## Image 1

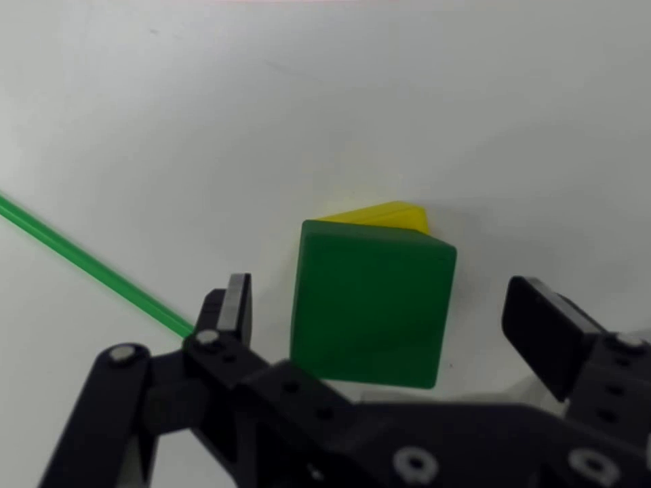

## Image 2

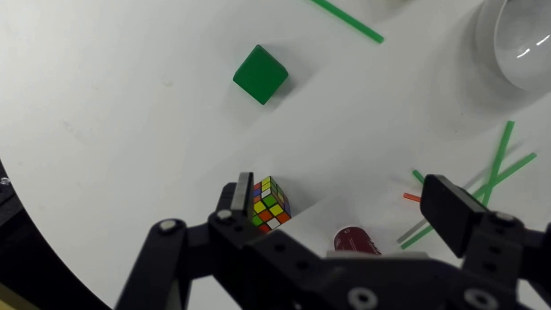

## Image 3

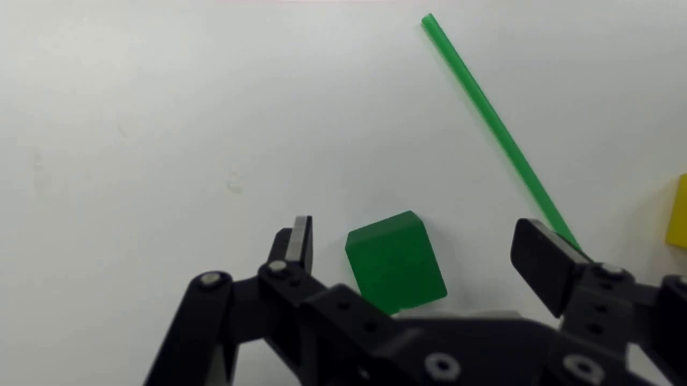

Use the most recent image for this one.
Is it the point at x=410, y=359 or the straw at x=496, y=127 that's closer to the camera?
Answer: The point at x=410, y=359 is closest.
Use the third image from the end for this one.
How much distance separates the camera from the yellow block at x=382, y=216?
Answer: The yellow block at x=382, y=216 sits about 0.218 meters away.
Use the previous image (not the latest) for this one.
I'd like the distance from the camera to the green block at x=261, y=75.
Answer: 0.368 meters, roughly.
